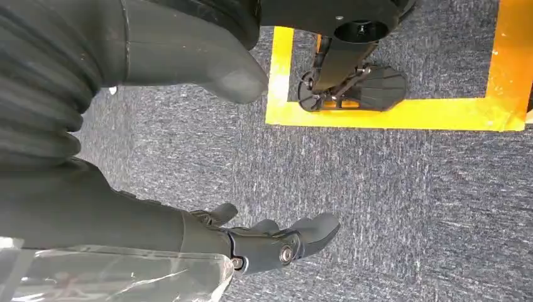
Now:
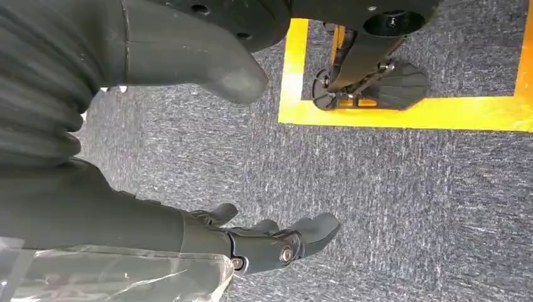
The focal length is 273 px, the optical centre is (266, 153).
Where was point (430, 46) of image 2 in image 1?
[408, 50]
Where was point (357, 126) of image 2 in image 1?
[341, 127]
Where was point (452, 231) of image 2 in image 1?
[430, 226]
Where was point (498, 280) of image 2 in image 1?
[472, 273]
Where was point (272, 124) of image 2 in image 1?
[260, 126]
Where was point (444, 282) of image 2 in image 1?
[423, 275]
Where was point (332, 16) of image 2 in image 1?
[304, 24]
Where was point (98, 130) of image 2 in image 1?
[88, 132]
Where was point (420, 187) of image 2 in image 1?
[400, 185]
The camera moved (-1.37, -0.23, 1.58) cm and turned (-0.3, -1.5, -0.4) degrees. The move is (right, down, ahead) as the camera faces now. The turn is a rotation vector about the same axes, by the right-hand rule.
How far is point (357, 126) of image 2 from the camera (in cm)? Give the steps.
Same point in image 1: (341, 127)
Lens distortion: small
With the camera's turn undone = (341, 127) rotated by (0.3, 1.5, 0.4) degrees = (349, 126)
Disparity in x = 349 − 357 = -8 px, too small to triangulate
Depth by eye ≈ 59.8 cm
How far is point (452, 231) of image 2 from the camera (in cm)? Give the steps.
Same point in image 1: (430, 226)
Lens distortion: small
With the camera's turn undone = (430, 226) rotated by (0.3, 1.5, 0.4) degrees = (439, 227)
Disparity in x = 439 − 452 = -13 px
Pixels from centre = 439 − 266 = 173 px
Depth = (focal length × move right − pixels from centre × move ahead) / disparity = (273 × (-1.37) − 173 × 1.58) / (-13) = (-374.01 − 273.34) / (-13) = -647.35 / (-13) = 49.8 cm
